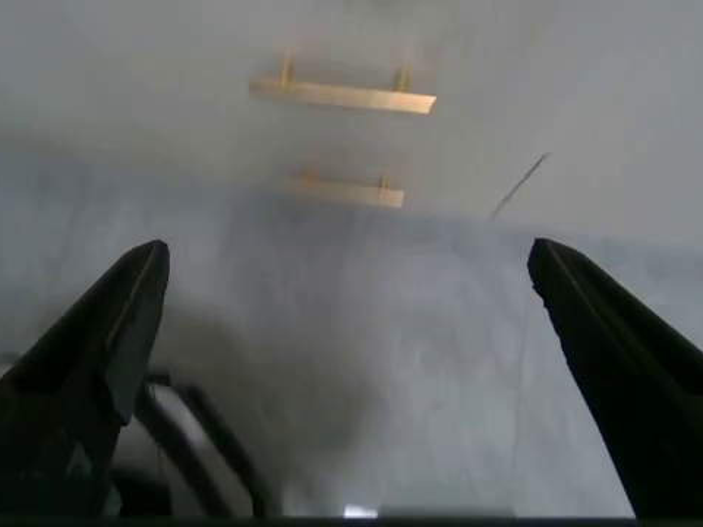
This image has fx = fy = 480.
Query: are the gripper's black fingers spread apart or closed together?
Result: spread apart
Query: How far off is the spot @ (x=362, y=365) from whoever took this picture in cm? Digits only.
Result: 75.5
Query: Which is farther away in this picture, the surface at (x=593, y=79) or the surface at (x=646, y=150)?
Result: surface at (x=646, y=150)
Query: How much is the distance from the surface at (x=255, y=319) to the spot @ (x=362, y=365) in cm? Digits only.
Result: 18.4
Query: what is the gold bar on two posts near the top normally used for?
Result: pulling open a drawer or door
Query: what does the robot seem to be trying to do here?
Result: it seems to be moving toward a handle, probably to pull it.
